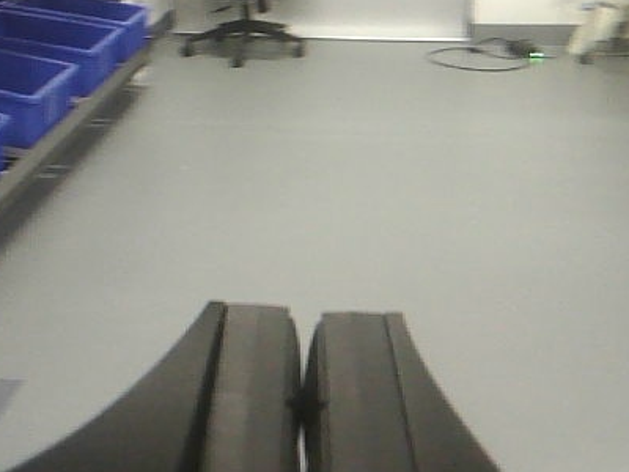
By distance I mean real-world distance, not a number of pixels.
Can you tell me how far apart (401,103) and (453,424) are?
3193mm

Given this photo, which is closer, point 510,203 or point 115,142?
point 510,203

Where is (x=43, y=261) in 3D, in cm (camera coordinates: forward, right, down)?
(204.5, -71.7, 6.8)

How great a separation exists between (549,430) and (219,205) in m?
1.220

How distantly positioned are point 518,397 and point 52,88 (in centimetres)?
142.6

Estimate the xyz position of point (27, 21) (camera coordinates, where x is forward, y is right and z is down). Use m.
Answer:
(2.668, -1.012, -0.757)

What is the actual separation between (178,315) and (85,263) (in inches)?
15.07

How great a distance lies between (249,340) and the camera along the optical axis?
0.113 metres

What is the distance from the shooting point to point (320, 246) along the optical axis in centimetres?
211.5

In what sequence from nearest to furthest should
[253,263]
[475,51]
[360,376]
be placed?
[360,376], [253,263], [475,51]

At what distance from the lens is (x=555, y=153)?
105.81 inches

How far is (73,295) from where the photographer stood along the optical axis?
74.38 inches

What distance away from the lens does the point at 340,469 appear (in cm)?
8.6

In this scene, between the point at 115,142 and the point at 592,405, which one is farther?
the point at 115,142

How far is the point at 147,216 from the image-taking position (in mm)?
2294

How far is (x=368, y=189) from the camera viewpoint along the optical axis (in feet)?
8.027

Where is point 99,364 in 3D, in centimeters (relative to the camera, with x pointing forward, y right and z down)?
(162.9, -44.7, 26.6)

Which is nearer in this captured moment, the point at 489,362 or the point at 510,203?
the point at 489,362

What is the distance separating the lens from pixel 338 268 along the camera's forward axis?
2.017 m

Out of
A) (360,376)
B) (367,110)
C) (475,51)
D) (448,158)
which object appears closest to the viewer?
(360,376)

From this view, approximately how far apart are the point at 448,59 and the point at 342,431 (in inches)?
152.90

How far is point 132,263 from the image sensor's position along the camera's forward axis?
2028 mm

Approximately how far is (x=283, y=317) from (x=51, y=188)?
251.9 centimetres
